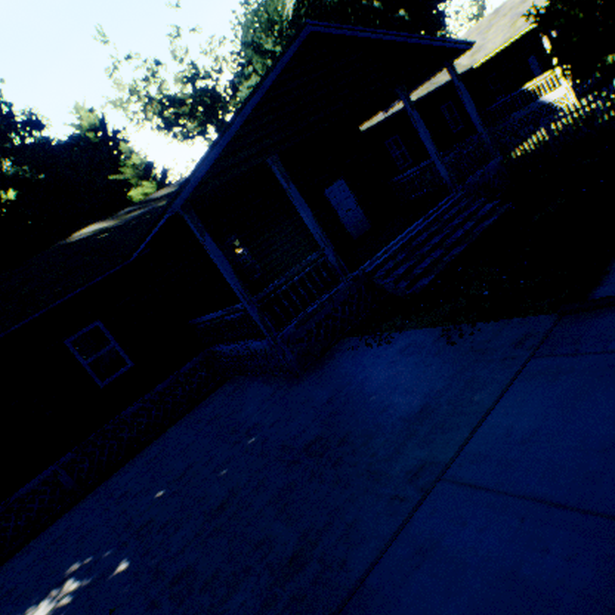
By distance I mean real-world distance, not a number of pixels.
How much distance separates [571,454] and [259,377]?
9.30 meters

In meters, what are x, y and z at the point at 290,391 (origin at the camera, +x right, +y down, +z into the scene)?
(-0.34, 1.81, 10.31)

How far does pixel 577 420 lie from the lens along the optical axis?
176 inches

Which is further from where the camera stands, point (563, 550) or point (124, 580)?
point (124, 580)

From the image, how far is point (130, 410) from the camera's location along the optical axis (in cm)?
1356

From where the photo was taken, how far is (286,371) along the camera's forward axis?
11284mm

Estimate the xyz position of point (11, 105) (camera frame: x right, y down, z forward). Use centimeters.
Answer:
(-3752, -2571, 6241)

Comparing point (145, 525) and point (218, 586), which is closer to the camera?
point (218, 586)

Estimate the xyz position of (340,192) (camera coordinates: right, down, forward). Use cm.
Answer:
(132, -439, 1807)

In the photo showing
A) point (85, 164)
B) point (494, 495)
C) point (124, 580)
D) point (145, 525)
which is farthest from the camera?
point (85, 164)

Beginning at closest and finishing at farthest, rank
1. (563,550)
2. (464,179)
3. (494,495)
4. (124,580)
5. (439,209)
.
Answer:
(563,550), (494,495), (124,580), (439,209), (464,179)

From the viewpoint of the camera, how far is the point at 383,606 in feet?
13.1

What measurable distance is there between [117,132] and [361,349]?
55.1 metres

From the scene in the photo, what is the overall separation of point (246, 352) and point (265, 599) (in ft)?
25.6

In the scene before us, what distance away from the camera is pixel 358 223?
60.0 feet

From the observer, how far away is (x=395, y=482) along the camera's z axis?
17.7ft

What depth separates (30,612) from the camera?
8196mm

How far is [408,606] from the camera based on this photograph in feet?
12.6

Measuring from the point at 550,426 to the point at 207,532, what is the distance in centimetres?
499

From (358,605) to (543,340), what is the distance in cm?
396

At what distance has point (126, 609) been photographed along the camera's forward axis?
647cm

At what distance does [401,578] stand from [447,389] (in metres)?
2.90
